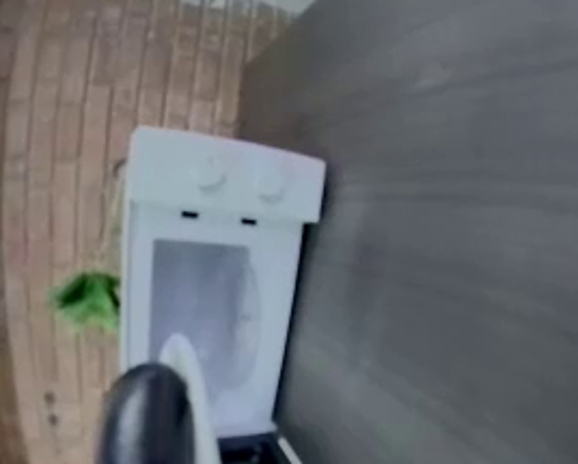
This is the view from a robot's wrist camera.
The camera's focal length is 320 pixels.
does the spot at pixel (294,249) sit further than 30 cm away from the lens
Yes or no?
yes
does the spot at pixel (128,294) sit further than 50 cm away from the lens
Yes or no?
no
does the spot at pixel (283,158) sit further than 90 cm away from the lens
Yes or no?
no
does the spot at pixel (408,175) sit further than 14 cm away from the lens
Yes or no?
yes
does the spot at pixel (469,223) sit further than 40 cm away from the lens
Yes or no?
no
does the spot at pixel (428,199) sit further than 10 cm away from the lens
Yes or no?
yes
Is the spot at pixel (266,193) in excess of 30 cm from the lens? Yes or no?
yes
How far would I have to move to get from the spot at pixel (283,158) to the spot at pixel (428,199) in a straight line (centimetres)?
17.9
